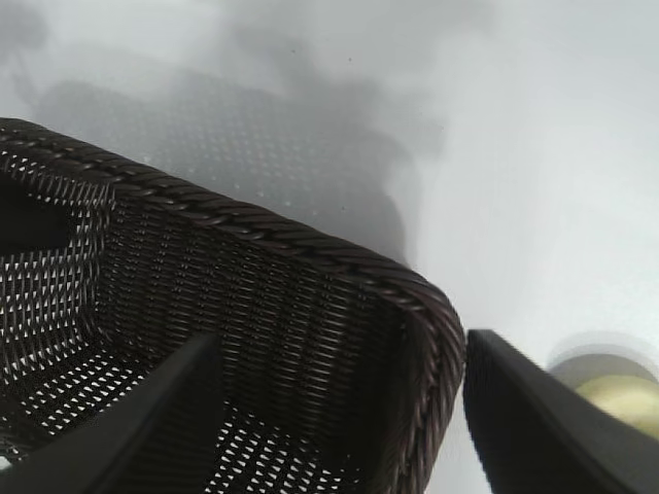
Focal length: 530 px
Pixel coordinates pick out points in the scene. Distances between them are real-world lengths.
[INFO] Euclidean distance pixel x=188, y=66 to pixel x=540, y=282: 26cm
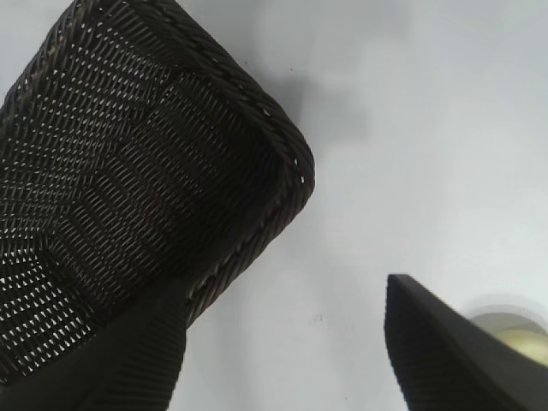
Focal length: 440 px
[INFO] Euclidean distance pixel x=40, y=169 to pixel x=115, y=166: 6cm
